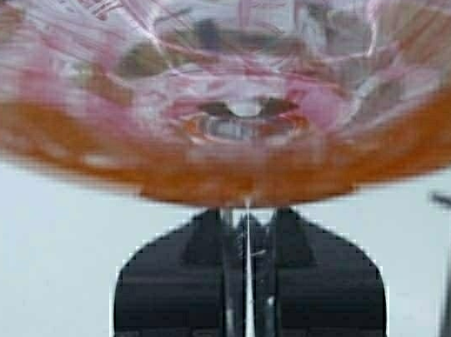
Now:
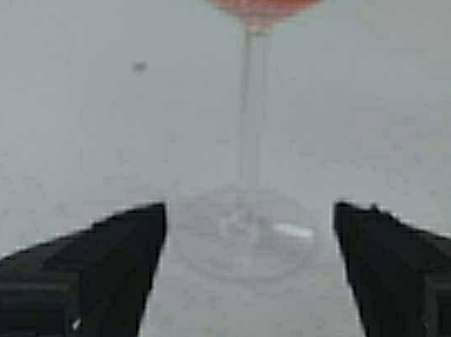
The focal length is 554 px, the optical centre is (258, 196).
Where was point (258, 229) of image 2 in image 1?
out of view
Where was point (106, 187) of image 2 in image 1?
out of view
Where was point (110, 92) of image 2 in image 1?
out of view
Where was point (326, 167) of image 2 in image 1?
out of view
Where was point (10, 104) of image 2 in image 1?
out of view
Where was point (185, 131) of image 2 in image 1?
out of view
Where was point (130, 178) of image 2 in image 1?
out of view
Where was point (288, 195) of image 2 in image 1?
out of view
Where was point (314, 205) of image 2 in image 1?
out of view
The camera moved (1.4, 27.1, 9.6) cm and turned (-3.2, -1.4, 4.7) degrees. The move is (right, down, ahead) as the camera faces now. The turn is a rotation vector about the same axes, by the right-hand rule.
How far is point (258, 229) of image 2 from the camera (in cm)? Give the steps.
Same point in image 1: out of view, so can't triangulate
Depth by eye ≈ 25.9 cm
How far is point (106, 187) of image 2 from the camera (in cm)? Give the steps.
Same point in image 1: out of view, so can't triangulate
Depth by eye ≈ 28.3 cm
